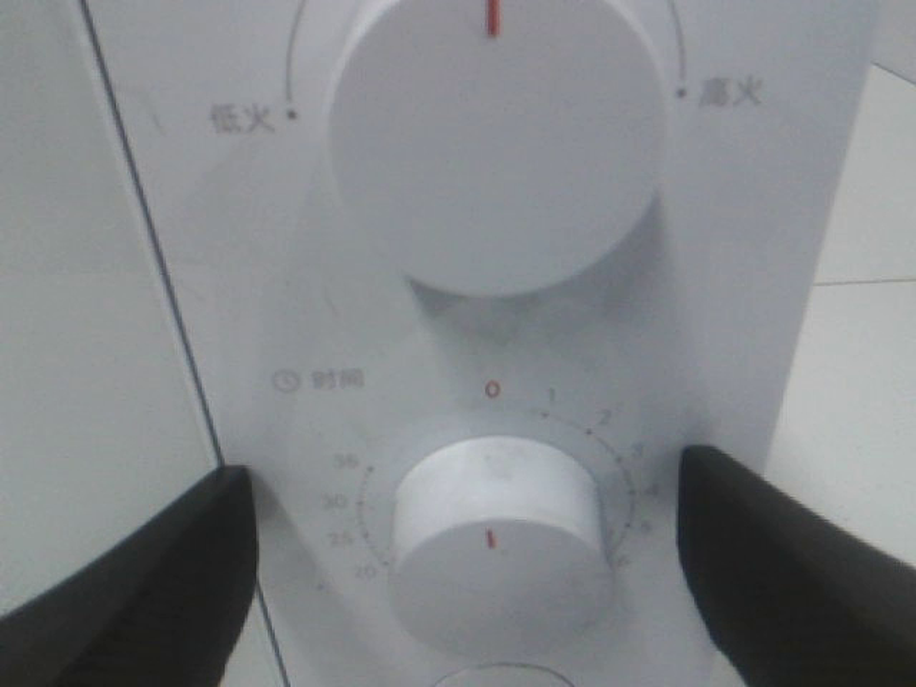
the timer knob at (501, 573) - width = 33 millimetres
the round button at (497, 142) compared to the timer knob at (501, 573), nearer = the round button
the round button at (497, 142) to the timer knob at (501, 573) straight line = 69 millimetres
